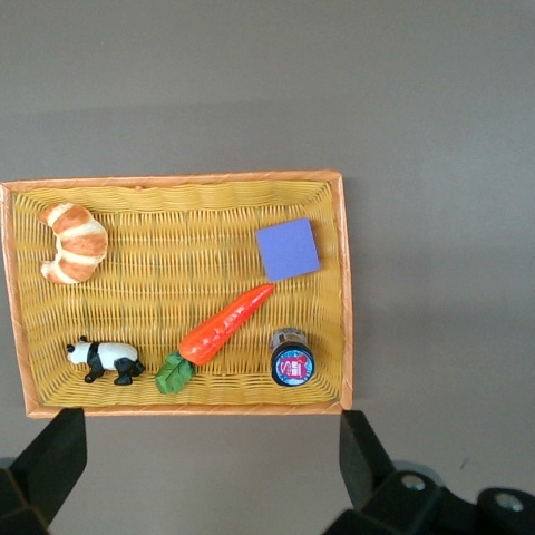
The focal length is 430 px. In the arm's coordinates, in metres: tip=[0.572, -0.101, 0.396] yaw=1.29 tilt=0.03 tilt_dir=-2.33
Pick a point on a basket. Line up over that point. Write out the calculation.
Basket: pixel (183, 250)
Spot straight below the gripper: (239, 300)
Gap right in the image ≈ -0.072 m
Gap up in the image ≈ 0.061 m
Image right, in the arm's axes = (cos(yaw), sin(yaw)) = (cos(1.29), sin(1.29)) = (0.277, 0.961)
Image up, in the arm's axes = (-sin(yaw), cos(yaw)) = (-0.961, 0.277)
Move = gap right × image right + gap up × image up = -0.072 × (0.277, 0.961) + 0.061 × (-0.961, 0.277) = (-0.079, -0.052) m
Target = tip + move = (0.572, -0.101) + (-0.079, -0.052) = (0.493, -0.153) m
Distance to move = √((-0.079)² + (-0.052)²) = 0.095 m
Already lined up (within 0.02 m)? 0.095 ≥ 0.02, so no
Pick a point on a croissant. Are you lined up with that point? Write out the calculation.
Croissant: pixel (81, 244)
Spot straight below the gripper: (239, 300)
Gap right in the image ≈ -0.184 m
Gap up in the image ≈ 0.072 m
Image right, in the arm's axes = (cos(yaw), sin(yaw)) = (cos(1.29), sin(1.29)) = (0.277, 0.961)
Image up, in the arm's axes = (-sin(yaw), cos(yaw)) = (-0.961, 0.277)
Move = gap right × image right + gap up × image up = -0.184 × (0.277, 0.961) + 0.072 × (-0.961, 0.277) = (-0.120, -0.157) m
Target = tip + move = (0.572, -0.101) + (-0.120, -0.157) = (0.452, -0.258) m
Distance to move = √((-0.120)² + (-0.157)²) = 0.198 m
Lined up (within 0.02 m)? 0.198 ≥ 0.02, so no
